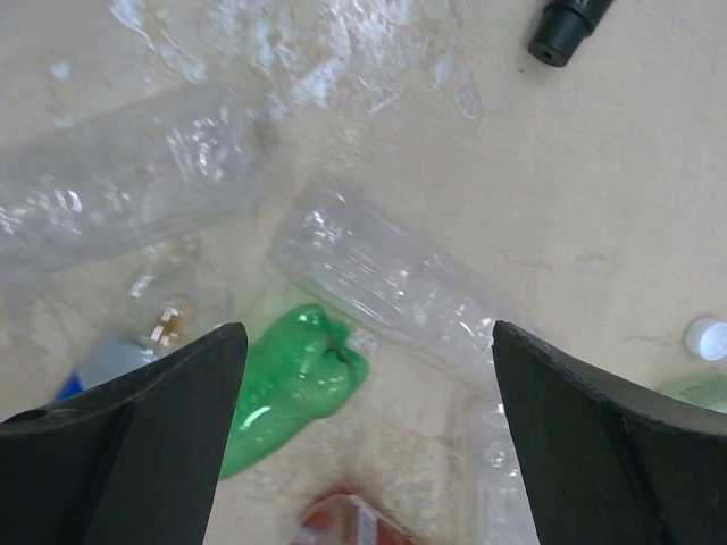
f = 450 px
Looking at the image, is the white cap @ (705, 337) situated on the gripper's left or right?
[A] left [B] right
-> [B]
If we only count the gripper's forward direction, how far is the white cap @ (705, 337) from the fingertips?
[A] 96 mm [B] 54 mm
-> [A]
